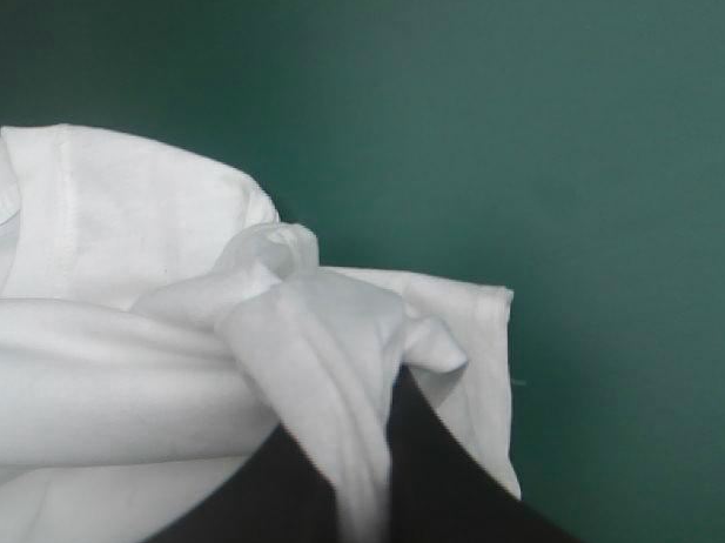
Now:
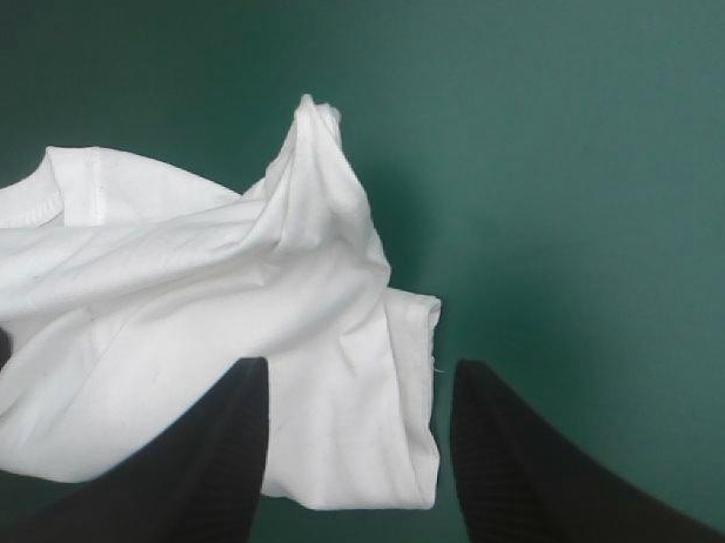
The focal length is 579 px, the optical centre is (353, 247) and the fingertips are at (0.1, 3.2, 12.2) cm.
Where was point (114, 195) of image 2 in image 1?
[88, 183]
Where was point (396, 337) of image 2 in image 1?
[463, 339]
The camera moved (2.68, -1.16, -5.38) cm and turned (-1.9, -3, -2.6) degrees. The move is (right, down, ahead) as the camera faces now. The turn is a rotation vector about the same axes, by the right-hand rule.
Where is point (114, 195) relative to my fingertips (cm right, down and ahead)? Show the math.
Same point in image 1: (88, 183)
Lens distortion: small
With the camera's turn undone = (88, 183) rotated by (1.9, 3, 2.6) degrees = (126, 154)
Parallax in y = 154 - 195 = -41 px
Pixels from centre = 154 - 247 = -93 px
Depth = (focal length · move down - pixels from centre · move ahead) / parallax = (579 · (-1.16) - (-93) · (-5.38)) / (-41) = (-671.64 - 500.34) / (-41) = -1171.98 / (-41) = 28.6 cm
Right of the camera = (x - centre x) · depth / focal length = (114 - 353) · 28.6 / 579 = -11.8 cm
Down from the camera = (y - centre y) · depth / focal length = (195 - 247) · 28.6 / 579 = -2.6 cm
Offset = (right, down, depth) - fingertips = (-11.8, -2.6, 28.6) - (0.1, 3.2, 12.2) = (-11.9, -5.8, 16.4) cm
Between the fingers? no
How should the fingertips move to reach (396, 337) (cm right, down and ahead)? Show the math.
Same point in image 1: (463, 339)
Lens distortion: small
With the camera's turn undone = (463, 339) rotated by (1.9, 3, 2.6) degrees = (490, 326)
Parallax in x = 490 - 396 = 94 px
Pixels from centre = 490 - 353 = 137 px
Depth = (focal length · move right - pixels from centre · move ahead) / parallax = (579 · 2.68 - 137 · (-5.38)) / 94 = (1551.72 - (-737.06)) / 94 = 2288.78 / 94 = 24.3 cm
Right of the camera = (x - centre x) · depth / focal length = (396 - 353) · 24.3 / 579 = 1.8 cm
Down from the camera = (y - centre y) · depth / focal length = (337 - 247) · 24.3 / 579 = 3.8 cm
Offset = (right, down, depth) - fingertips = (1.8, 3.8, 24.3) - (0.1, 3.2, 12.2) = (1.7, 0.6, 12.1) cm
Between the fingers? no
